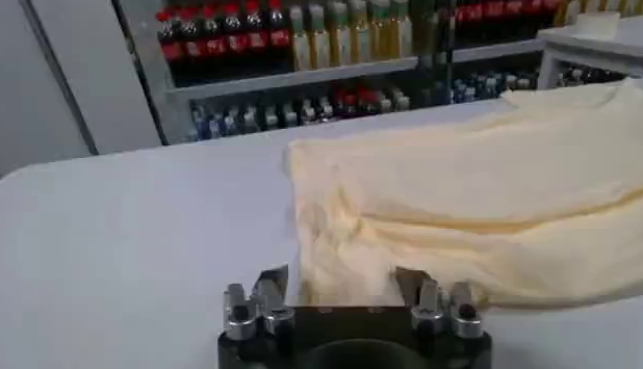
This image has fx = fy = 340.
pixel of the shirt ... (x=467, y=192)
